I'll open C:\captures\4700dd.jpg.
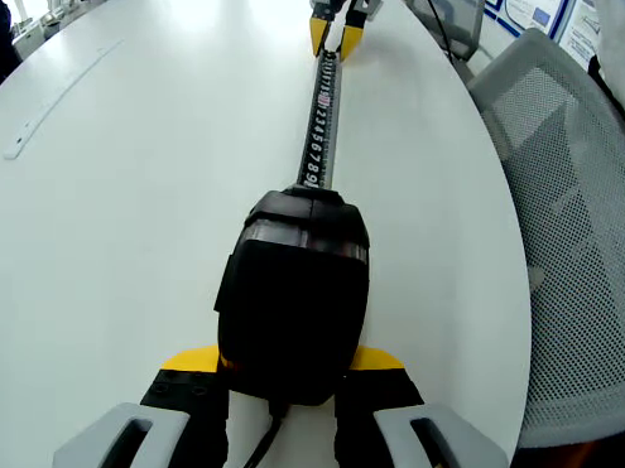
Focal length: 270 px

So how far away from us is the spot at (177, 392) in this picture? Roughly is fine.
Roughly 67 millimeters.
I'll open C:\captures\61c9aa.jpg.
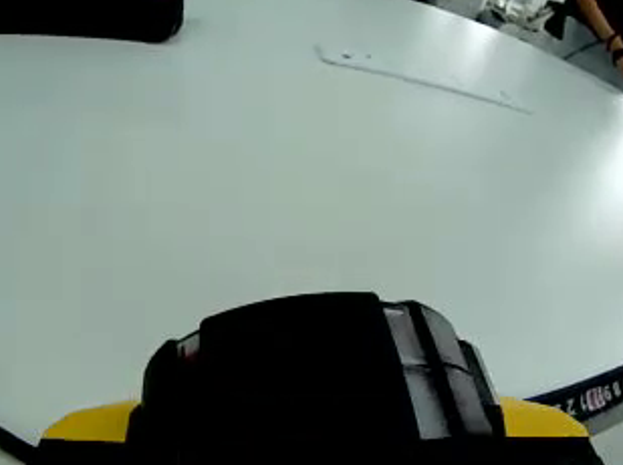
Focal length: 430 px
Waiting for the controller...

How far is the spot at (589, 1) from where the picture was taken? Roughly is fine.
Roughly 1070 millimeters.
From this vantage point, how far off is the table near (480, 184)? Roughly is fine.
Roughly 324 millimeters.
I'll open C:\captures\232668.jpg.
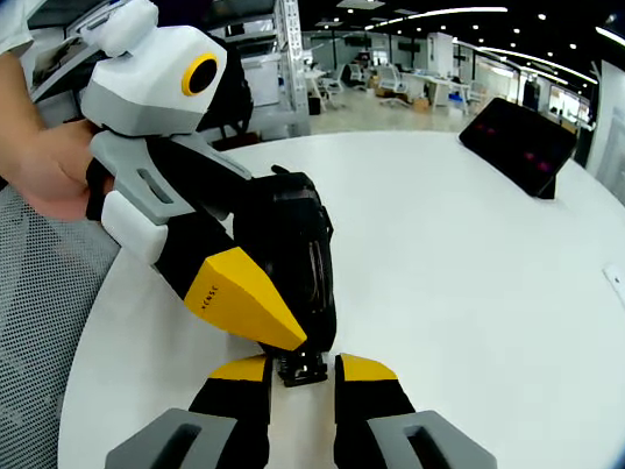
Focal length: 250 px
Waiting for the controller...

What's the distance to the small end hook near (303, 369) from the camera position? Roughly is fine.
Roughly 116 millimeters.
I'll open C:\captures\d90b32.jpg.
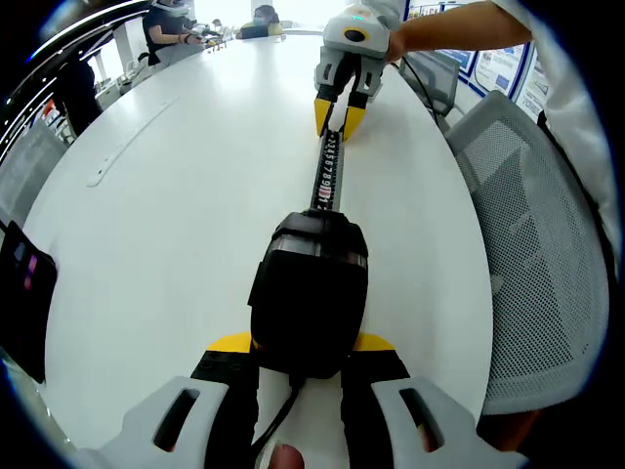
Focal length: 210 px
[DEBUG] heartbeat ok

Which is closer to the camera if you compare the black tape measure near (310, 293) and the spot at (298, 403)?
The black tape measure near (310, 293).
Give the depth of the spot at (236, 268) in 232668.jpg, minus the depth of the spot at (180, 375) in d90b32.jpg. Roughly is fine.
-32 millimeters.
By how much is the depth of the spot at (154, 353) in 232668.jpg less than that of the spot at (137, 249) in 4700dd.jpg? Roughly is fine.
23 millimeters.
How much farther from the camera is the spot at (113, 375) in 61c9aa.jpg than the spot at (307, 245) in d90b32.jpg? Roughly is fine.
75 millimeters.
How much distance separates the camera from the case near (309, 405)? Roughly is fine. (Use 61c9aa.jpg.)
Roughly 71 millimeters.
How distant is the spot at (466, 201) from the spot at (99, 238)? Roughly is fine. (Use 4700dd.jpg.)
Roughly 304 millimeters.
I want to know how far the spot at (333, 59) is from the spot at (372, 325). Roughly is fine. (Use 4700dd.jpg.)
Roughly 277 millimeters.
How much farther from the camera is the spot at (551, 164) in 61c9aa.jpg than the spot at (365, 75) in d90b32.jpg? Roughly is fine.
216 millimeters.
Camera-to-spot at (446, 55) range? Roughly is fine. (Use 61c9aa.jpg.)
Roughly 619 millimeters.
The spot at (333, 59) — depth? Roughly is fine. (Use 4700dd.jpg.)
Roughly 260 millimeters.
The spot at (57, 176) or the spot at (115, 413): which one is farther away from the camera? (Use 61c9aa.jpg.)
The spot at (57, 176).
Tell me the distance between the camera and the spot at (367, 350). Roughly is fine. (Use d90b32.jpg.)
Roughly 88 millimeters.
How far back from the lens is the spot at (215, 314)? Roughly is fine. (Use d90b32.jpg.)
Roughly 147 millimeters.
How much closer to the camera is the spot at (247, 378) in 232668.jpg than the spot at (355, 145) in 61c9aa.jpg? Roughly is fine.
234 millimeters.
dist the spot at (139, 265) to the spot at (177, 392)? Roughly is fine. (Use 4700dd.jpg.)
Roughly 118 millimeters.
